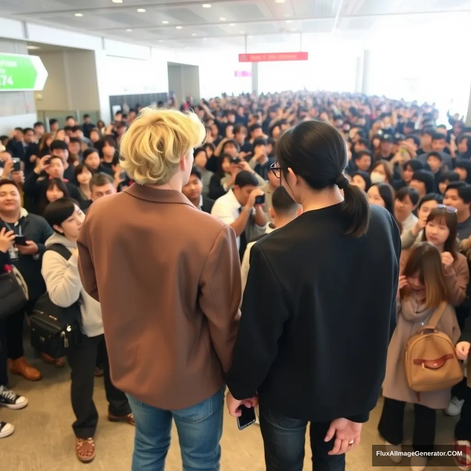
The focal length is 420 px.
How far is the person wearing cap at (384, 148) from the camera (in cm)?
566.0
